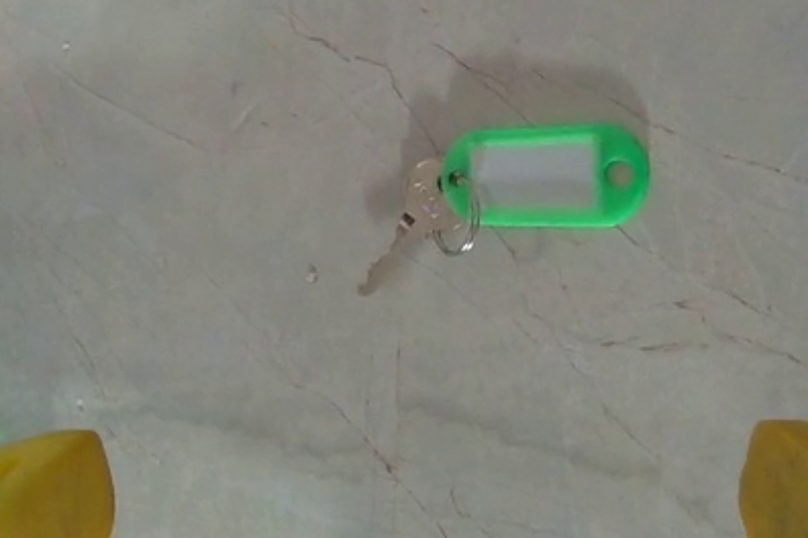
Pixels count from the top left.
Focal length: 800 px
Which is nearer the right edge of the frame, the key at (x=417, y=225) or the bright green tag at (x=547, y=178)?
A) the bright green tag B) the key
Answer:
A
Which side of the bright green tag at (x=547, y=178) needs a block so the key at (x=417, y=225) can't slide sideways into it, right or left, from the camera's view?
A) left B) right
Answer:
A
